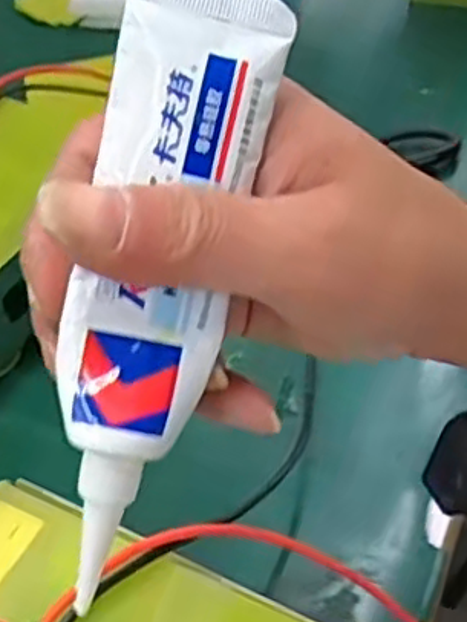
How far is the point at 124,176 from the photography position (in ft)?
0.656

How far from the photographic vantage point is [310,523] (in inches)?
14.46

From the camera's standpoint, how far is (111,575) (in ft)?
0.919

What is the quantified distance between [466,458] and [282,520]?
0.329 ft

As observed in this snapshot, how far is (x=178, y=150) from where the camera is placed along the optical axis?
0.197 meters

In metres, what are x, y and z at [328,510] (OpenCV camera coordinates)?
(0.041, 0.086, 0.372)

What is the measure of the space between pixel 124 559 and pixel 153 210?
0.144m

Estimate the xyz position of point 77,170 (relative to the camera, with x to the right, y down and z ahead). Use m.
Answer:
(-0.037, -0.033, 0.207)

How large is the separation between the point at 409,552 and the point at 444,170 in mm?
272

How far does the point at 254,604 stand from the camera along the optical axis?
0.274 m

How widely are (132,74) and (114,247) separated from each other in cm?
4.5

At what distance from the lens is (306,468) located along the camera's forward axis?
38.3cm

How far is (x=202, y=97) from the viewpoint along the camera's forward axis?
0.643 feet

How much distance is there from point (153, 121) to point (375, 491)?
231 mm

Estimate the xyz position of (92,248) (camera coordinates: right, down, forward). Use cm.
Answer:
(-2.9, -1.3, 18.0)

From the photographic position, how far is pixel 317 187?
19.9cm

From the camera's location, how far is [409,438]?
0.392 metres
